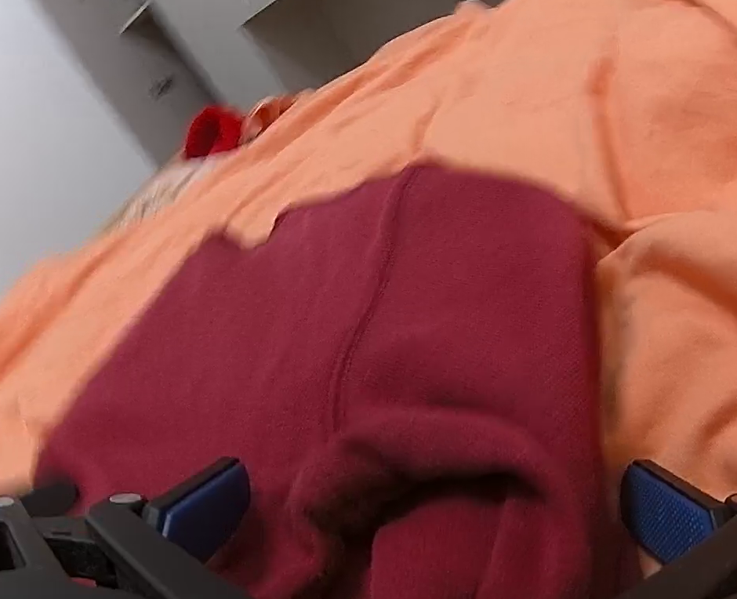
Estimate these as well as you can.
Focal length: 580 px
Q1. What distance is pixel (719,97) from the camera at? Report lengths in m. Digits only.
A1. 0.208

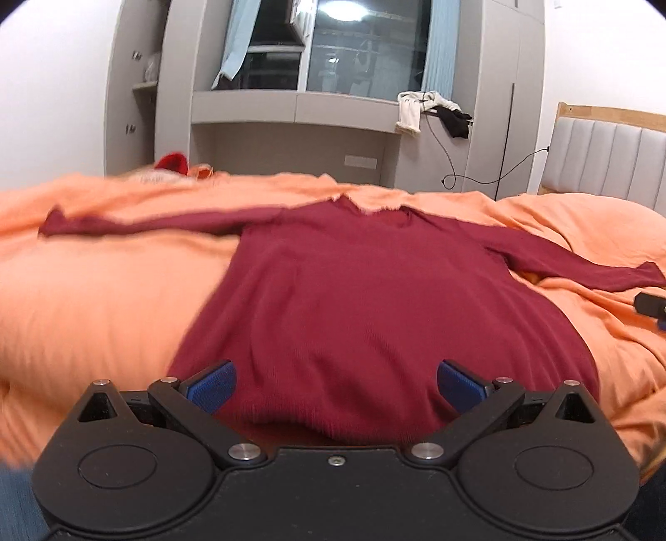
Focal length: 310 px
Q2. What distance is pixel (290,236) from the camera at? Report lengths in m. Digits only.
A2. 0.438

